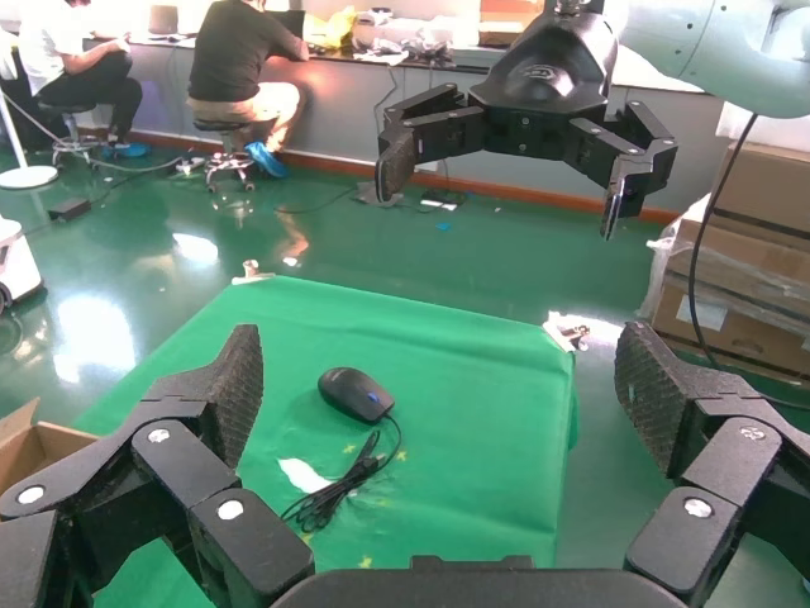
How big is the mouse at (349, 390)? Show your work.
Physical size: about 9.7 cm
Opposite edges: (324, 373), (385, 414)
Apparent size = sqrt((385 - 324)^2 + (414 - 373)^2) = 73 px
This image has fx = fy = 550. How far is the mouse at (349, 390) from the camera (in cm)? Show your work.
Depth = focal length * physical size / apparent size = 550 * 9.7 / 73 = 73.1 cm
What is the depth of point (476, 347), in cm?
83.1
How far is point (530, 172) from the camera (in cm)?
282.9
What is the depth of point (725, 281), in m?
1.635
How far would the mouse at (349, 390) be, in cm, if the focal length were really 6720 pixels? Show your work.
Depth = focal length * physical size / apparent size = 6720 * 9.7 / 73 = 892.9 cm
